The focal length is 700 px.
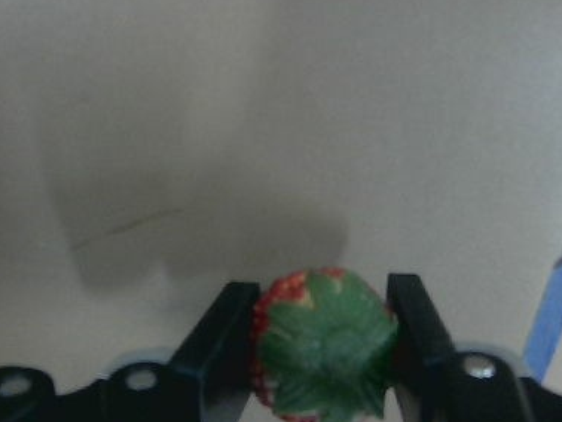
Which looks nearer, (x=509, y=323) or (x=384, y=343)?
(x=384, y=343)

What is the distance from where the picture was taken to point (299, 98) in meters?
0.138

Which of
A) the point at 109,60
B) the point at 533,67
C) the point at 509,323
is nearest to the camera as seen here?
the point at 109,60

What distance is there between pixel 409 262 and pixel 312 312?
0.121 feet

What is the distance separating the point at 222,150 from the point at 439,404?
62 millimetres

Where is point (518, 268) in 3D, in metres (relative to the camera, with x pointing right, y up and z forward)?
(0.059, -0.014, 0.176)

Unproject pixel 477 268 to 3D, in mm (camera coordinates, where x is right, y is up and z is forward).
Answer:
(48, -14, 172)

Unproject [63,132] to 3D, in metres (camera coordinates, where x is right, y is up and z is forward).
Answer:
(-0.041, 0.015, 0.130)

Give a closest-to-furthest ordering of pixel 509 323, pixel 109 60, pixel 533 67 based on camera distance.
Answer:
pixel 109 60 < pixel 533 67 < pixel 509 323

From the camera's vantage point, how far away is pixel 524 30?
142 mm

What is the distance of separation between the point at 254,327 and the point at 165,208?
3.0cm

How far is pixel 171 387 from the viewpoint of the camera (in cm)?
11.1

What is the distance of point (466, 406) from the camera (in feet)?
0.350

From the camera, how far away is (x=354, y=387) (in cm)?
13.6

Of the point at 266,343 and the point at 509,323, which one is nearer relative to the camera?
the point at 266,343

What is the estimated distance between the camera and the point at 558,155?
6.33 inches

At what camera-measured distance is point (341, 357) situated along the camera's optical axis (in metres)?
0.136

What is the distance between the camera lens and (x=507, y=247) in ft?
0.562

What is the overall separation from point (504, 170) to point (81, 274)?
3.79 inches

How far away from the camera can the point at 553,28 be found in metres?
0.143

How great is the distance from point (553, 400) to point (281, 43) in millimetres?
77

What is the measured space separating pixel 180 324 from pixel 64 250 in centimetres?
3.2
